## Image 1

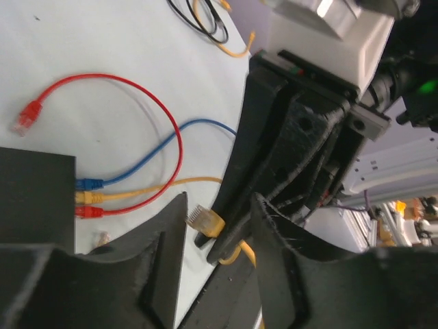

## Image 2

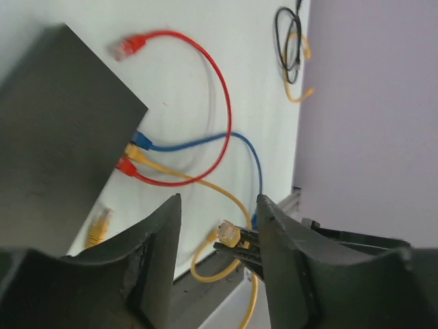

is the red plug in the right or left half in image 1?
left
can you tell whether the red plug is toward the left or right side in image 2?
left
